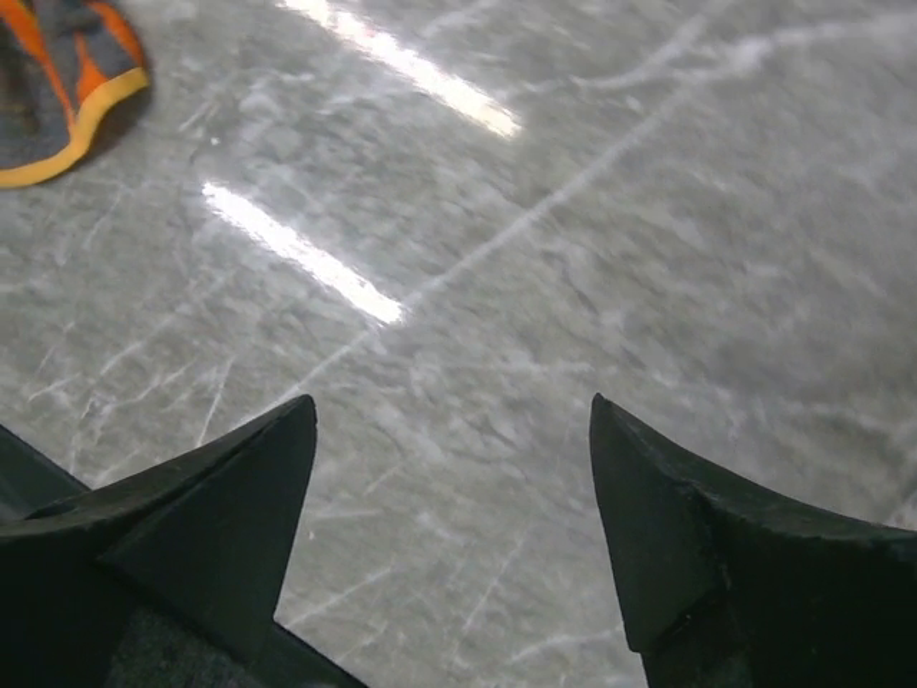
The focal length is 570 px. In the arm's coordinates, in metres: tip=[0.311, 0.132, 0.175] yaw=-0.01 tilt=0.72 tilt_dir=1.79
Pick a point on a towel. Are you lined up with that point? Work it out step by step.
Towel: at (72, 56)
Where the gripper would land if lowered straight down: (522, 322)
Gap right in the image ≈ -0.239 m
Gap up in the image ≈ 0.142 m
Image right, in the arm's axes = (cos(yaw), sin(yaw)) = (cos(-0.01), sin(-0.01)) = (1.000, -0.010)
Image up, in the arm's axes = (-sin(yaw), cos(yaw)) = (0.010, 1.000)
Move = gap right × image right + gap up × image up = -0.239 × (1.000, -0.010) + 0.142 × (0.010, 1.000) = (-0.238, 0.144) m
Goal = tip + move = (0.311, 0.132) + (-0.238, 0.144) = (0.073, 0.276) m
Length of the move = √((-0.238)² + 0.144²) = 0.278 m
Lined up (within 0.02 m)? 0.278 ≥ 0.02, so no
